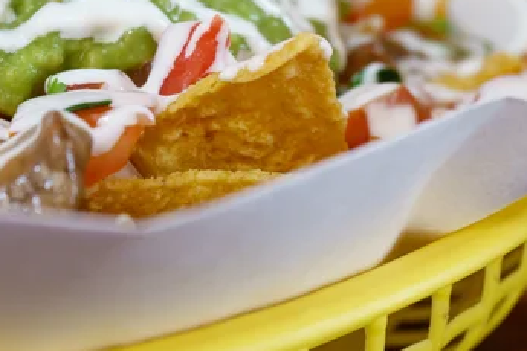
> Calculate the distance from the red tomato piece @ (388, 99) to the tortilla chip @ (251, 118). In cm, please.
4.8 cm
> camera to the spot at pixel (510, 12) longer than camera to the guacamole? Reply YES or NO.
YES
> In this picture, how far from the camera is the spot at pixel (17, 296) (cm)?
21.9 cm
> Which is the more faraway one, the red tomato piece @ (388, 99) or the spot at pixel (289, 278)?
the red tomato piece @ (388, 99)
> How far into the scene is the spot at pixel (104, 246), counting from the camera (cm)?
21.2 cm
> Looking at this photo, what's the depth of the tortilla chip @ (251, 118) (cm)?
26.4 cm
